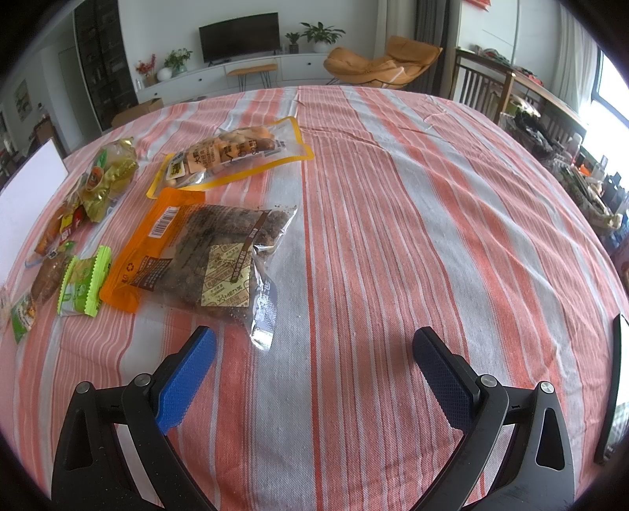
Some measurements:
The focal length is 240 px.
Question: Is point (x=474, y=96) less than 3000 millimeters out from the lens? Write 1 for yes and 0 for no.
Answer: 1

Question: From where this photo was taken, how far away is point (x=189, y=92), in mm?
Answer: ~1922 millimeters

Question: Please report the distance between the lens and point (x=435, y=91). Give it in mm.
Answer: ~1662 millimeters

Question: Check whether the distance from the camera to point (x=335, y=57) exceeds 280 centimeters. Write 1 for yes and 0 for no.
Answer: 0

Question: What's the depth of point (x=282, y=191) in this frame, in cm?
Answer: ~18.9 centimeters

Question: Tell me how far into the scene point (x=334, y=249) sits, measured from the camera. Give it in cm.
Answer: ~15.3 centimeters

